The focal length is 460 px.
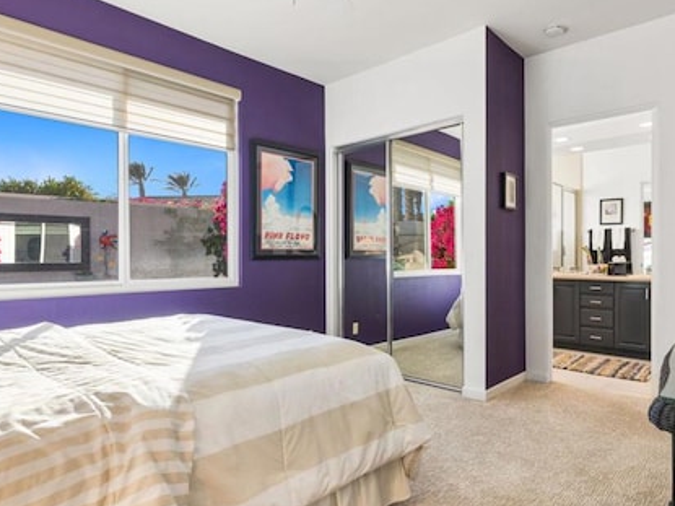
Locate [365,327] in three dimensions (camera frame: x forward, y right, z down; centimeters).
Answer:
(453, 29, 73)

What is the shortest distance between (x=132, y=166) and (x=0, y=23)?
103 cm

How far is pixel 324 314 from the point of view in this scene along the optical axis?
14.8ft

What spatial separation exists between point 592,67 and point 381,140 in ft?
5.75

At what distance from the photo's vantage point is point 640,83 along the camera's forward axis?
314 cm

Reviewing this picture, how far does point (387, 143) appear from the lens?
4.05 meters

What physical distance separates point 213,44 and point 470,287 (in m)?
2.74

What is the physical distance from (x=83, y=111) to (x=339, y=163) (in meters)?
2.13

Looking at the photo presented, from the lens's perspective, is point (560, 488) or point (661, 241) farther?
point (661, 241)

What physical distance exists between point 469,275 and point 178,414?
255cm

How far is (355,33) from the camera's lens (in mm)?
3475

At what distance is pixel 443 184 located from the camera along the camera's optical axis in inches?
154

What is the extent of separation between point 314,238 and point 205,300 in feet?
3.96

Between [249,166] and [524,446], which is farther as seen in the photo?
[249,166]

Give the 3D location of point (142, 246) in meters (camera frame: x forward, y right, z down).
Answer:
(3.49, -1.39, -0.05)

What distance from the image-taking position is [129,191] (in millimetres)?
3419

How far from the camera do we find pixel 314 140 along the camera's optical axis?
4469 millimetres

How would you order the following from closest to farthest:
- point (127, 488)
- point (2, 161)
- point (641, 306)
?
point (127, 488) < point (2, 161) < point (641, 306)

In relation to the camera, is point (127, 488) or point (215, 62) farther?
point (215, 62)

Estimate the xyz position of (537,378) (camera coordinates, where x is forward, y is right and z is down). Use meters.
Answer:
(3.66, 1.65, 1.03)

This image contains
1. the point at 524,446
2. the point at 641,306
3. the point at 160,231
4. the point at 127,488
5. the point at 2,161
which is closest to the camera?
the point at 127,488

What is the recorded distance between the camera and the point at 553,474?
2.12 meters

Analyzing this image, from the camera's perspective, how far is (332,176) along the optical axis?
4.49m
